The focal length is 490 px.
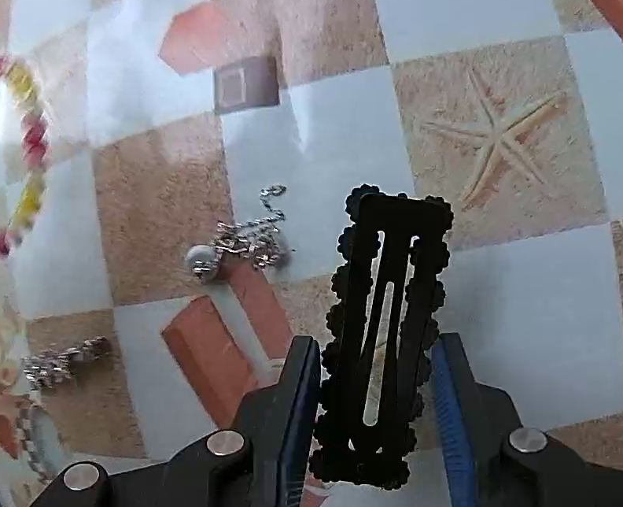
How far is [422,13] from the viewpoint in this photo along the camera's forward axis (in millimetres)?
144

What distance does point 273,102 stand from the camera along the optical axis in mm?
159

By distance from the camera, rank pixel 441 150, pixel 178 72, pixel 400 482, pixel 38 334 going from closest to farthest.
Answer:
pixel 400 482, pixel 441 150, pixel 178 72, pixel 38 334

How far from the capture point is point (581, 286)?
132 millimetres

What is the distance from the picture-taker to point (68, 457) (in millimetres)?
191

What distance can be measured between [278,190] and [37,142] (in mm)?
122

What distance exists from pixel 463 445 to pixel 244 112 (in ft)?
0.417

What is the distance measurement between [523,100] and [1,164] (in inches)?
8.94

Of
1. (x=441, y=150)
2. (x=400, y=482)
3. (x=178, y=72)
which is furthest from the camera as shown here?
(x=178, y=72)

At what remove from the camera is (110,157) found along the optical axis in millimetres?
178

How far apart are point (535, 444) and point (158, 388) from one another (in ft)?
0.465

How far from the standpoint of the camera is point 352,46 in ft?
0.494

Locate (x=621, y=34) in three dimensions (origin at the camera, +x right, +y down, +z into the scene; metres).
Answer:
(0.102, -0.073, 0.125)

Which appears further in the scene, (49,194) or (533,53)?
(49,194)

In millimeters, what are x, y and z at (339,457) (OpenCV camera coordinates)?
(6, 55, 123)

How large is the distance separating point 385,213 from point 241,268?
0.063 m

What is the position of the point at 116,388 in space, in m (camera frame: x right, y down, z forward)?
(-0.080, 0.055, 0.180)

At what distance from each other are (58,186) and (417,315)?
158 millimetres

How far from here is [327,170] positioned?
154 mm

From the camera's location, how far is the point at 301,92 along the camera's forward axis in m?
0.156

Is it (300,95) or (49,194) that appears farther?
(49,194)

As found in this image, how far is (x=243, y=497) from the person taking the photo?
7.2 centimetres

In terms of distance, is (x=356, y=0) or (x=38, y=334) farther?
(x=38, y=334)
